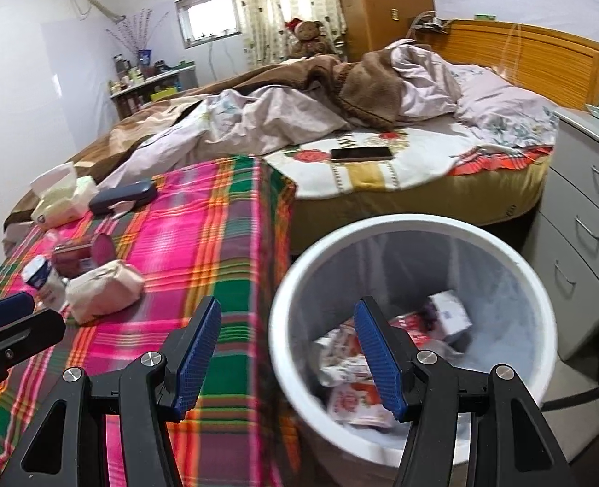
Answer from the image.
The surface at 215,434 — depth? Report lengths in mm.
151 millimetres
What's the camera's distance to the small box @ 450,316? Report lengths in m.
0.266 metres
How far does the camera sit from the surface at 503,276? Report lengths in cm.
22.6 centimetres
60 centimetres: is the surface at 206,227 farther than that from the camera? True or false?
False
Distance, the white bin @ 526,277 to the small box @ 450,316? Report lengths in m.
0.096 metres
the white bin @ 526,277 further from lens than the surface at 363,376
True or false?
False
